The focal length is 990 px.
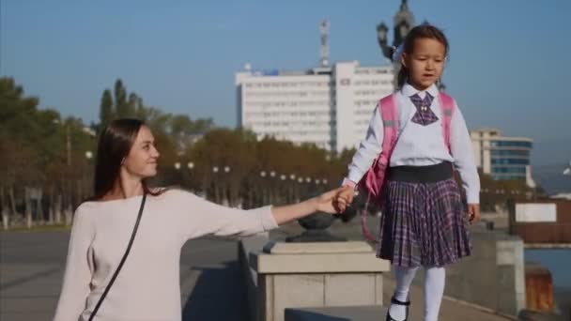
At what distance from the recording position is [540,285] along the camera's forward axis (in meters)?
18.1

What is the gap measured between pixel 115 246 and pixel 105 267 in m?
0.10

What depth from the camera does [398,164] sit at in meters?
4.89

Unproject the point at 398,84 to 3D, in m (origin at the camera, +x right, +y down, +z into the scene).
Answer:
(0.59, -0.40, 5.12)

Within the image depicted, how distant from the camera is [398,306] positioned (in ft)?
16.5

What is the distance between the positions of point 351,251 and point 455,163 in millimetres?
2894

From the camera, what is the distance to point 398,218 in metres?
4.88

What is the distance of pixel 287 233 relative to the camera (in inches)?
993

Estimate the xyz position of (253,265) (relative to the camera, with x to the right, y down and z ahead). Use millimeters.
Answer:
(-276, 892, 8398)

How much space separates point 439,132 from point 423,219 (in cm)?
44

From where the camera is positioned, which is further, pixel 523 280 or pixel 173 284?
pixel 523 280

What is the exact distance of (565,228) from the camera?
20.9 m

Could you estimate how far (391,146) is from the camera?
492 centimetres

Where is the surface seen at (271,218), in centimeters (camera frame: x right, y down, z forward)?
(-6, 24, 417)

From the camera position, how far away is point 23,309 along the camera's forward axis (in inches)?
477

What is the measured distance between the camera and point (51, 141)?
6662cm

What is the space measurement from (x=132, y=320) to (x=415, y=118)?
71.9 inches

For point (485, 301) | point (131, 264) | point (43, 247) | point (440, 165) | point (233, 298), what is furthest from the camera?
point (43, 247)

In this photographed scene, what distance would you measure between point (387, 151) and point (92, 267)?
5.60 ft

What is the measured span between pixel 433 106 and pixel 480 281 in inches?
491

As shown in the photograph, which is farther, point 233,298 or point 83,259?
point 233,298

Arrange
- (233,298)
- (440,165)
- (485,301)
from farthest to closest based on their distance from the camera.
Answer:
1. (485,301)
2. (233,298)
3. (440,165)
